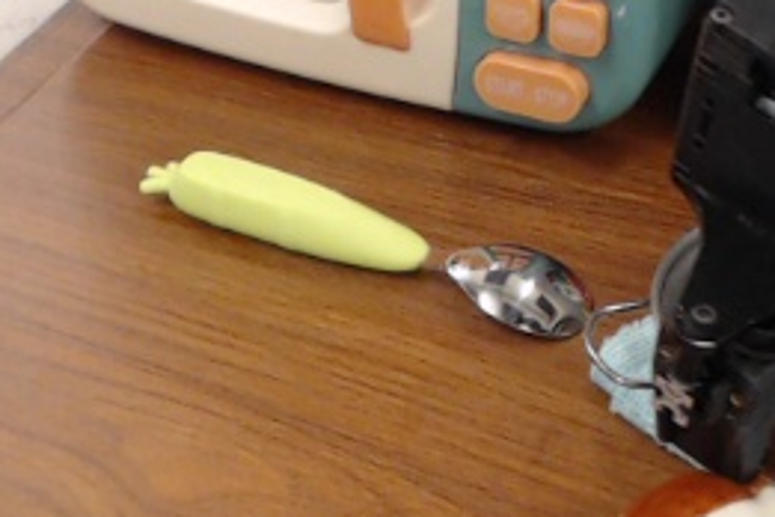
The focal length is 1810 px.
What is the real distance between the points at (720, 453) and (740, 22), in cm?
9.8
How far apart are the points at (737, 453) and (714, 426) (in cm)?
1.3
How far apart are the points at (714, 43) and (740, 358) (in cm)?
6.7
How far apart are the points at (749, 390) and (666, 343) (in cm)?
2.3
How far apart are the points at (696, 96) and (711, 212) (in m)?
0.026
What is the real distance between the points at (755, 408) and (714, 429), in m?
0.027
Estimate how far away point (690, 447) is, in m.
0.435
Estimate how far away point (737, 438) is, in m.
0.407
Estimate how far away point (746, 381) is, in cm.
39.2
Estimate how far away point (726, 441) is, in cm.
41.0
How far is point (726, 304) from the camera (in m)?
0.383
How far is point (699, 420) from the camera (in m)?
0.427
